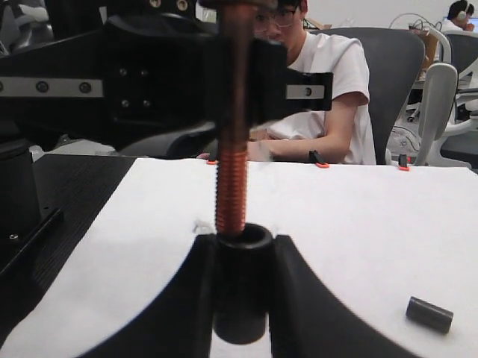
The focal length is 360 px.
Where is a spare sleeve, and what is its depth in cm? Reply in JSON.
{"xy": [429, 314], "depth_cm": 29.8}
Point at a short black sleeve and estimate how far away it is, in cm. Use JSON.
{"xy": [240, 286], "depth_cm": 9.9}
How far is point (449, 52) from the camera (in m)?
1.631
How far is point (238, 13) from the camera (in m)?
0.083
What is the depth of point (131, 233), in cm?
41.4
